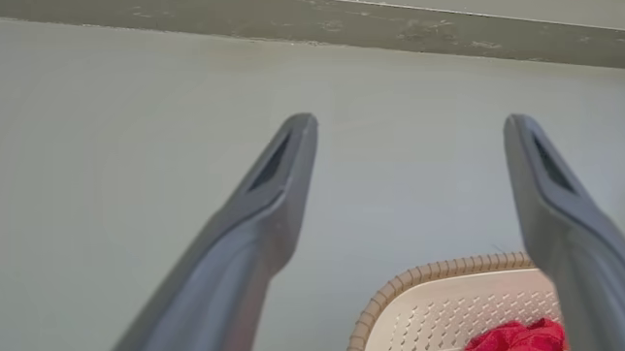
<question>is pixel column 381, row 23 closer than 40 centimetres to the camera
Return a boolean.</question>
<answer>False</answer>
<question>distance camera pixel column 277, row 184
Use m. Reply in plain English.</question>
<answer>Along the camera's viewing axis, pixel column 277, row 184 is 0.092 metres out.</answer>
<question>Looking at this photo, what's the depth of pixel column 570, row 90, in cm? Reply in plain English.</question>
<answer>The camera sees pixel column 570, row 90 at a depth of 60.0 centimetres.</answer>
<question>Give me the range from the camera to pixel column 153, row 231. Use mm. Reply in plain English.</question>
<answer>Pixel column 153, row 231 is at a depth of 475 millimetres.</answer>
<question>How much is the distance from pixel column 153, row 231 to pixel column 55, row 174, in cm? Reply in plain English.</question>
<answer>From pixel column 153, row 231 to pixel column 55, row 174 it is 11.8 centimetres.</answer>
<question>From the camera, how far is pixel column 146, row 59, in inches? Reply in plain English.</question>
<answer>Along the camera's viewing axis, pixel column 146, row 59 is 23.3 inches out.</answer>
